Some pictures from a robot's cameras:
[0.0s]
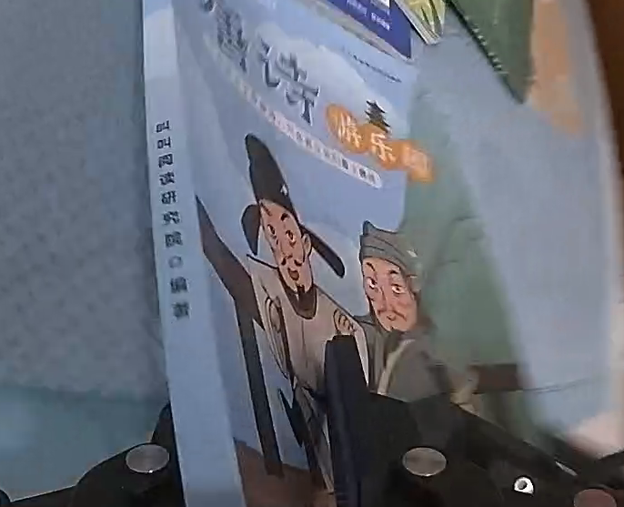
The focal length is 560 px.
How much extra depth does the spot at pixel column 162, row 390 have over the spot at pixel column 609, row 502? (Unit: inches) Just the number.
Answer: 3.9
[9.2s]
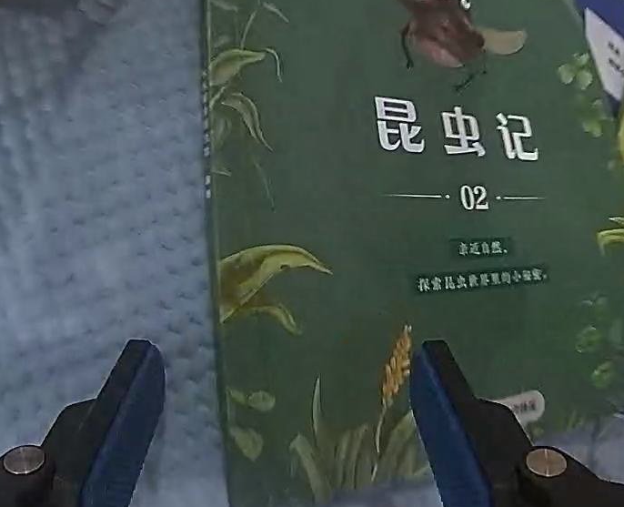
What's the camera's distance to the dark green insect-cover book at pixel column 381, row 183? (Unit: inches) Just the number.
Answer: 6.2
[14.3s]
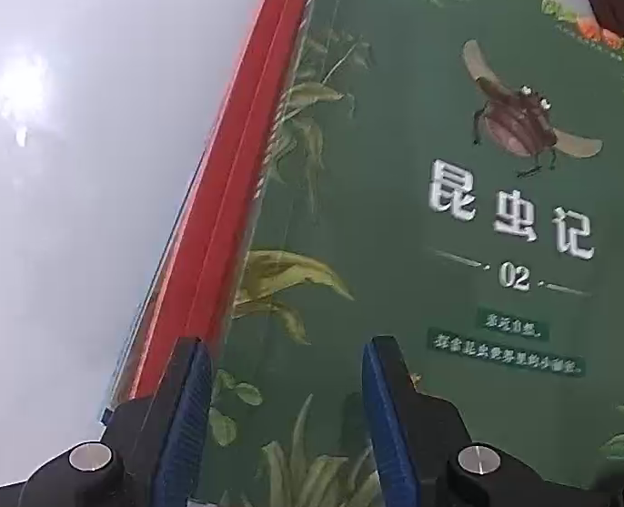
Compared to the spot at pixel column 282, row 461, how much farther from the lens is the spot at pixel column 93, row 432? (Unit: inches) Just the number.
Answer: 1.3
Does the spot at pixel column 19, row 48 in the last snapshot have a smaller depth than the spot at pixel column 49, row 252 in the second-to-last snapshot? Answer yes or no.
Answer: no
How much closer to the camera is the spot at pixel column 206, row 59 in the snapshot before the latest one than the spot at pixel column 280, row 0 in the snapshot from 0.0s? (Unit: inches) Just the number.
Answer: 2.4
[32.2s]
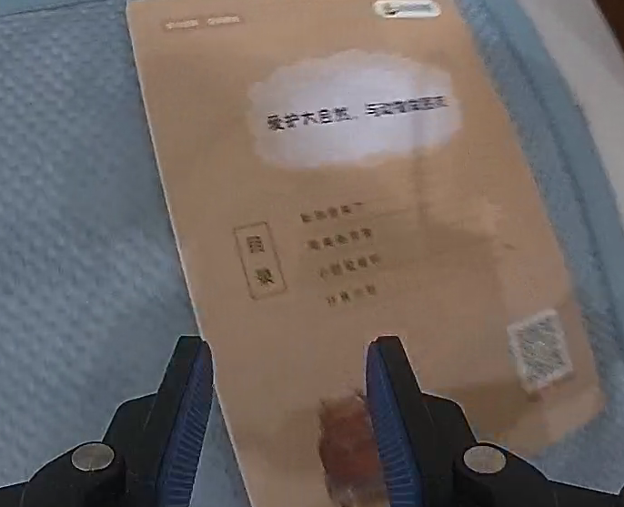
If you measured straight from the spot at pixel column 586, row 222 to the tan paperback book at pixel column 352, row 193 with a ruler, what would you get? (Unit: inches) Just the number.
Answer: 5.2
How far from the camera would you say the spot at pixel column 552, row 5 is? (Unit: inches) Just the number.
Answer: 12.5
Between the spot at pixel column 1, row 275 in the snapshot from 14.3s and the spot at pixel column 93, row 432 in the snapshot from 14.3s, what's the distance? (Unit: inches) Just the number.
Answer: 2.2
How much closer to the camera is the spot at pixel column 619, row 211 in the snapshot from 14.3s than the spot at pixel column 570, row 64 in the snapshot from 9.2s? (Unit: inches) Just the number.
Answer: 1.5
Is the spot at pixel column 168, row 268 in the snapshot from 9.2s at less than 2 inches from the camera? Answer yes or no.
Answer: no
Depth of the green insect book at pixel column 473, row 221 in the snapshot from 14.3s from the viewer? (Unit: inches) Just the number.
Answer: 6.1
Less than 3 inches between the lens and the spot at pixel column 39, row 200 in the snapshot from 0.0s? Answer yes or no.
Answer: no
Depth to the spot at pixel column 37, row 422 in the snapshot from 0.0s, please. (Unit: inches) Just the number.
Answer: 5.4
